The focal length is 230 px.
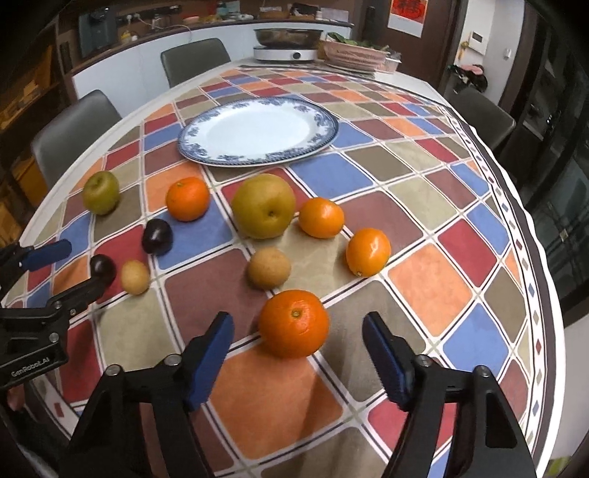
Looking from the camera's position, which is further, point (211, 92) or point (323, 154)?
point (211, 92)

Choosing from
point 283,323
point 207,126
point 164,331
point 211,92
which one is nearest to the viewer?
point 283,323

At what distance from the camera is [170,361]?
69 mm

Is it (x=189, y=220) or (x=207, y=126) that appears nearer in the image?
(x=189, y=220)

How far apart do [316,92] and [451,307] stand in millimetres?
456

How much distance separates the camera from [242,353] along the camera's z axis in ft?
0.425

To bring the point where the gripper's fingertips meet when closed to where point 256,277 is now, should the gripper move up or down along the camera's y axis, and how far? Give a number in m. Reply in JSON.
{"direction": "up", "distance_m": 0.021}

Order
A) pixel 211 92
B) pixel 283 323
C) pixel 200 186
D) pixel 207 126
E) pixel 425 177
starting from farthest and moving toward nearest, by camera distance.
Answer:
pixel 211 92
pixel 207 126
pixel 425 177
pixel 200 186
pixel 283 323

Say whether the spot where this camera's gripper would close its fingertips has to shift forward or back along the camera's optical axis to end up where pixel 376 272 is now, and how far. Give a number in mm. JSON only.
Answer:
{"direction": "forward", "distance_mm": 21}

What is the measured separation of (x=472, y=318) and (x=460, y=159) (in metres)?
0.293

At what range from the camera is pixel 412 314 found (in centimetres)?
14.8

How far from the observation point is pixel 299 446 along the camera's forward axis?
3.87 inches

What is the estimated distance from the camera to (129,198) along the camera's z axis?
0.655 feet

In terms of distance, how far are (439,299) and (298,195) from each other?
15.4 centimetres

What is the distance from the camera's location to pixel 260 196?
0.472ft

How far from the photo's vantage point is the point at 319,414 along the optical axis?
0.363 ft

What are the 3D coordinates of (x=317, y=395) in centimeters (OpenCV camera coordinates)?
(1.2, 8.6, 11.8)

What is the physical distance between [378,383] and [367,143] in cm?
27.8

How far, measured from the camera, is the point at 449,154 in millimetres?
293

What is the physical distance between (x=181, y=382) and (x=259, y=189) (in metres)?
0.122

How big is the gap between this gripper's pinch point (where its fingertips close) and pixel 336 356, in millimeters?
37

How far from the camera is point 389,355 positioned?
77mm

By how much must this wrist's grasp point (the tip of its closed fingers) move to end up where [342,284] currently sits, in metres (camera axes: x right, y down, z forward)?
(0.030, -0.014, 0.030)

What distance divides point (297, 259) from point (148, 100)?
125.1 cm

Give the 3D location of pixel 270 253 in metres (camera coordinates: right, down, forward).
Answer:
(-0.018, 0.000, 0.144)

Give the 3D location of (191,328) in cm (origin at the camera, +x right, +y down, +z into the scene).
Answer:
(-7.2, 5.1, 13.5)

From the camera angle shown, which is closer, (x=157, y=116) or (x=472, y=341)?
(x=472, y=341)
